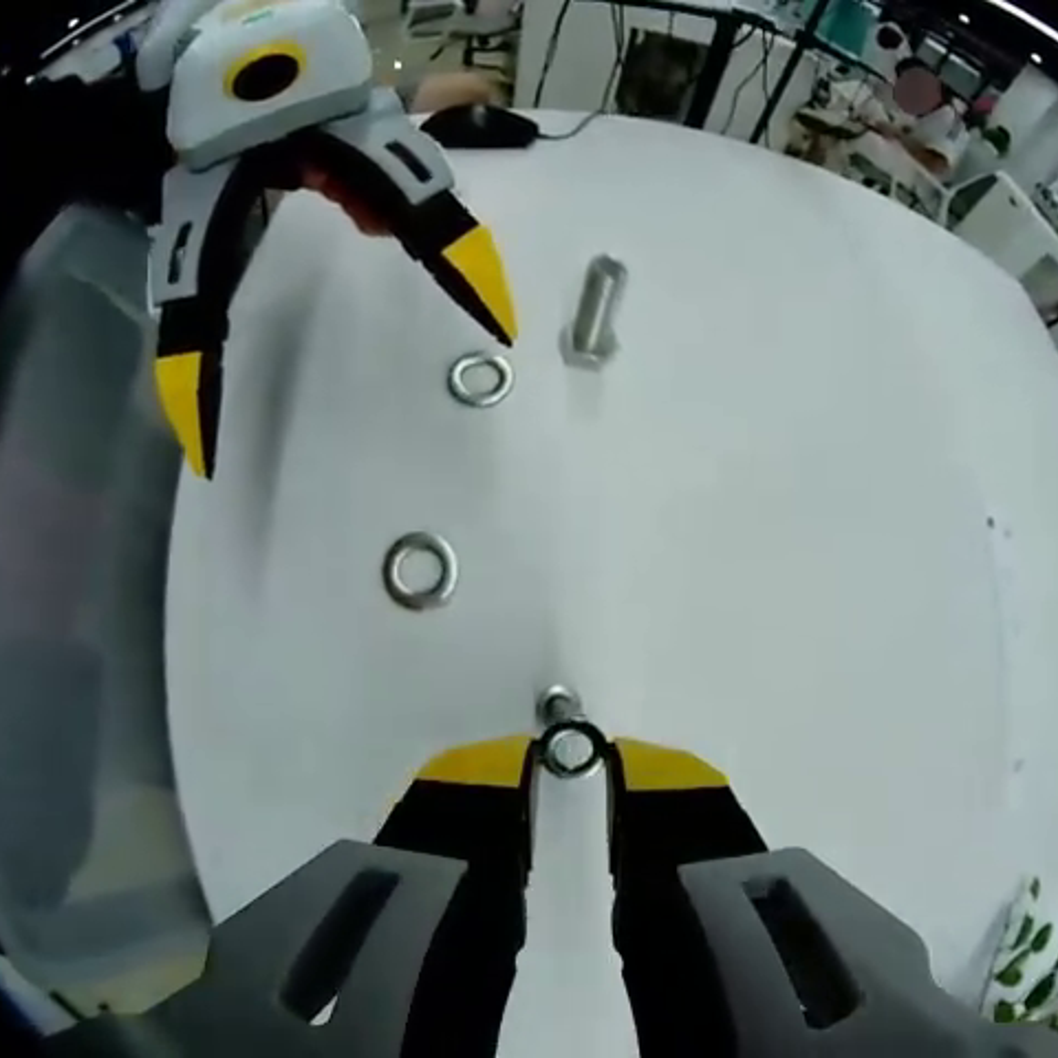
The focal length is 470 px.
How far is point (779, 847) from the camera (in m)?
0.19
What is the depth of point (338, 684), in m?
0.20
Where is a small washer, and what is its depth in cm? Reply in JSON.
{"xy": [415, 541], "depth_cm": 21.4}
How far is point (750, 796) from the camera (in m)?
0.20
